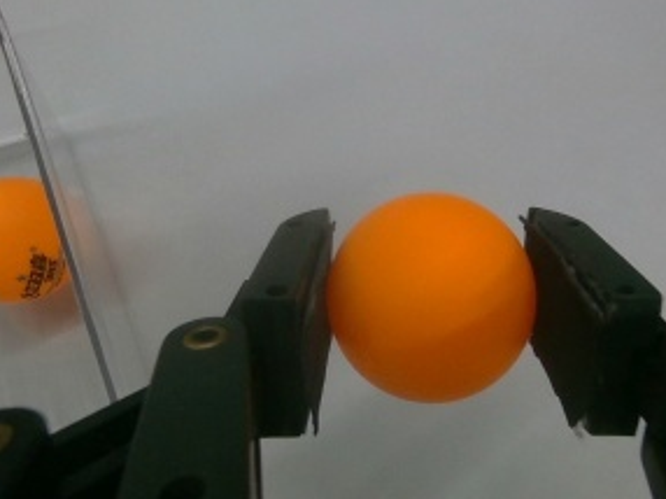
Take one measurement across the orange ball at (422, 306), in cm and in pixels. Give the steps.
Real size ≈ 3.6 cm
Opposite edges: (358, 370), (505, 224)
Apparent size = √((505 − 358)² + (370 − 224)²) = 207 px
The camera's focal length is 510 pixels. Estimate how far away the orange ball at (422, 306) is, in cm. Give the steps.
Depth = focal length × real size ÷ apparent size = 510 × 3.6 ÷ 207 = 8.9 cm
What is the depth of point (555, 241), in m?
0.087
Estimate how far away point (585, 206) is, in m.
0.241
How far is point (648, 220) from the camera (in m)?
0.243
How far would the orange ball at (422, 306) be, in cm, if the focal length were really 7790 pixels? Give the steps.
Depth = focal length × real size ÷ apparent size = 7790 × 3.6 ÷ 207 = 135.5 cm
